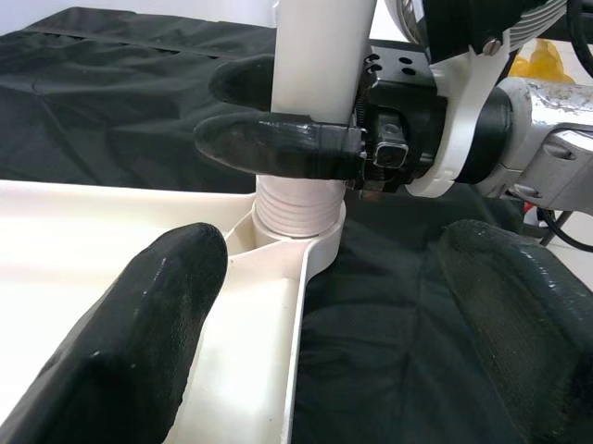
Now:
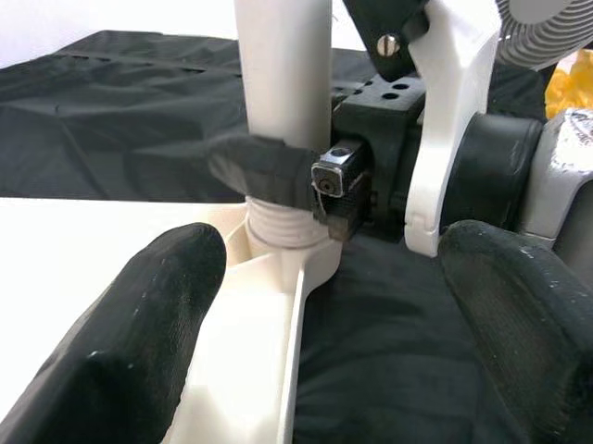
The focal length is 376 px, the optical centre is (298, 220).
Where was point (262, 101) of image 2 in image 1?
moved
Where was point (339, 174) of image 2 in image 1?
moved
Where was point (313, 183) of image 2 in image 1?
moved
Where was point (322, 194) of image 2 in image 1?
moved
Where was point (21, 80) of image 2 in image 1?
out of view
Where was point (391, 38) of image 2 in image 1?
moved
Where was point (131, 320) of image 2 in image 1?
on the gripper
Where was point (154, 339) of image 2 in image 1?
on the gripper
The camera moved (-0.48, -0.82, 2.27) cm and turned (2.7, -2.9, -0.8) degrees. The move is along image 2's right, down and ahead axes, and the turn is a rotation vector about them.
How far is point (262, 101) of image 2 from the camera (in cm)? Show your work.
Same point in image 1: it moved, so can't triangulate
Depth ≈ 14.5 cm
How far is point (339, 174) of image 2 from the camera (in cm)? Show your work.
Same point in image 1: it moved, so can't triangulate
Depth ≈ 11.7 cm
